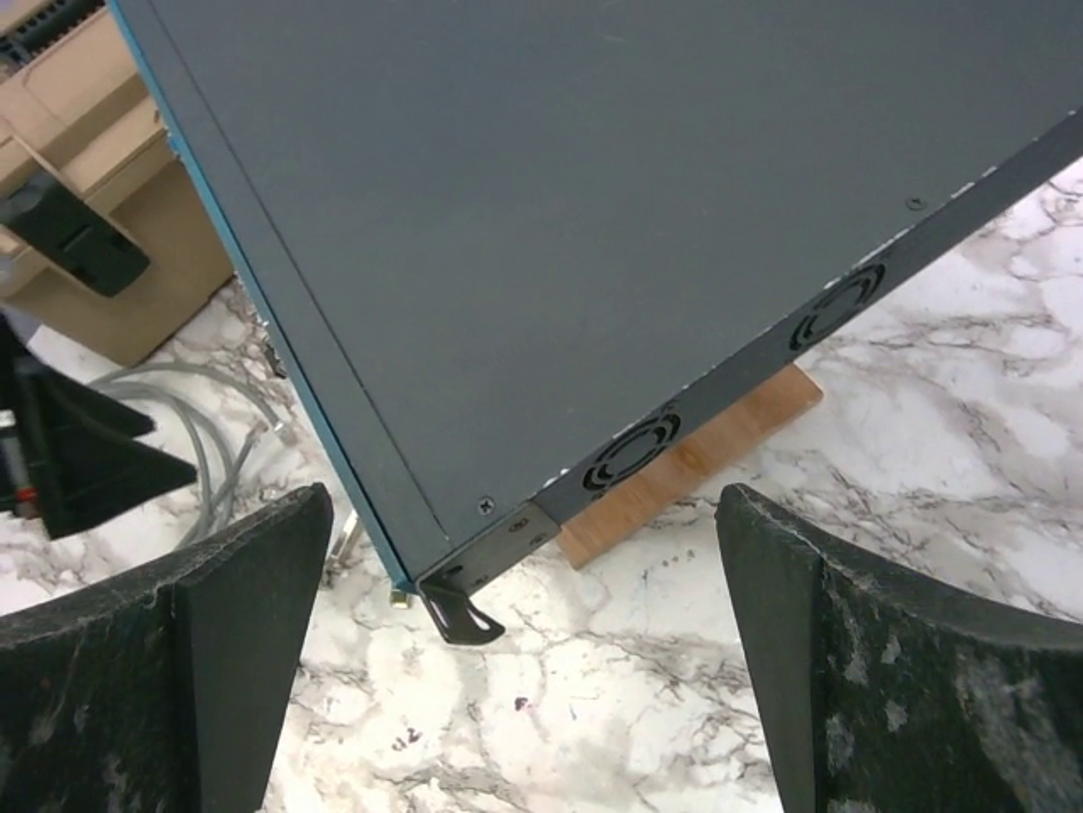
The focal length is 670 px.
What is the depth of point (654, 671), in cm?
43.9
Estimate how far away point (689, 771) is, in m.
0.410
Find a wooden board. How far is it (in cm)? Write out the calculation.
Location: (784, 397)
Edge pixels: (564, 552), (809, 380)
Size in the image = √((809 − 564)² + (552 − 380)²) = 299 px
Actual size ≈ 21.9 cm
Distance from the camera = focal length × actual size / size in the image = 670 × 21.9 / 299 = 49.1 cm
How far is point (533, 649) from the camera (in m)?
0.462
